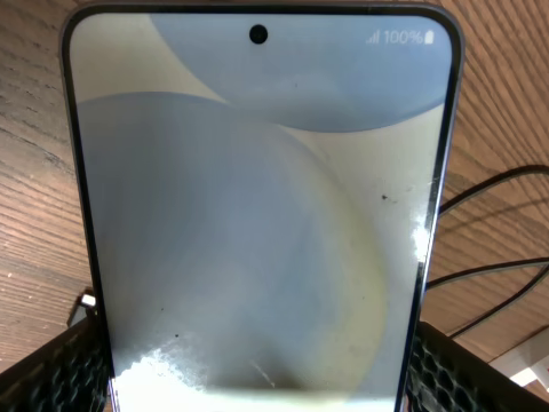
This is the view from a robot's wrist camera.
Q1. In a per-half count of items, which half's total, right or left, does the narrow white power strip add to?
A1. right

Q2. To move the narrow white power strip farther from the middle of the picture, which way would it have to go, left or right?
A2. right

